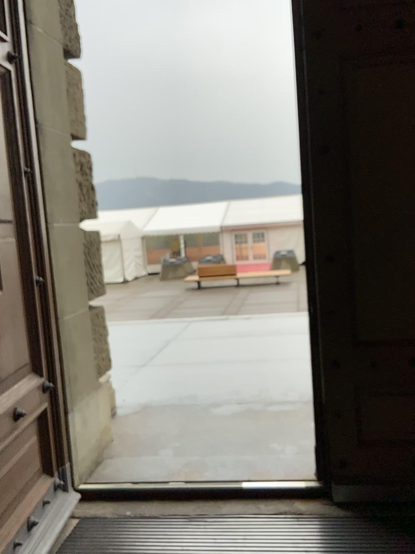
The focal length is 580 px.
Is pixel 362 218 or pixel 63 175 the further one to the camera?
pixel 63 175

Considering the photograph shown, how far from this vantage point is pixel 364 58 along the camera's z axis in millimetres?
2711

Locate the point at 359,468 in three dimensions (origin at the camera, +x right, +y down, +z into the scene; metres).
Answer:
(0.76, 0.96, 2.90)

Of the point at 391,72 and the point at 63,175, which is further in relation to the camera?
the point at 63,175

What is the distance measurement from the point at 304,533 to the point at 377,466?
0.53m

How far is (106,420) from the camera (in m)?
4.02

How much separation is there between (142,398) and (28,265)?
92.3 inches

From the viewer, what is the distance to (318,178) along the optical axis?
2.78 metres

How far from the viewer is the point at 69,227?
3318 mm

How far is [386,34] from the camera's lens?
2.69 meters

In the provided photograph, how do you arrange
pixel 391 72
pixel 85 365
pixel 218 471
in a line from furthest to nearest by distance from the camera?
1. pixel 85 365
2. pixel 218 471
3. pixel 391 72

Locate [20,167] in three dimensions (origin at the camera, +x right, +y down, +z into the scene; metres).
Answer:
(-0.87, -0.51, 2.72)

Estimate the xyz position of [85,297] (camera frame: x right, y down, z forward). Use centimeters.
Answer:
(-76, 13, 361)

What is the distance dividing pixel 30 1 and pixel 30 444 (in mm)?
2146

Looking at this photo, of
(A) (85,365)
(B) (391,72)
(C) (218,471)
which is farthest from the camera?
(A) (85,365)

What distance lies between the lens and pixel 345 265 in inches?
111

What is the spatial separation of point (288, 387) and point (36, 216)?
2.72 m

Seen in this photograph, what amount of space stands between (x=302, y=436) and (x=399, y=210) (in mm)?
1660

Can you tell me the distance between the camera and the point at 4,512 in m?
2.33

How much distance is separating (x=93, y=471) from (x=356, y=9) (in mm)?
2820

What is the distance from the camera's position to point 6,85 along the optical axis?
104 inches

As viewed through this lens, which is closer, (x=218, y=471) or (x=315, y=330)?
(x=315, y=330)

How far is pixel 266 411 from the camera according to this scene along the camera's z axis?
4.23 meters
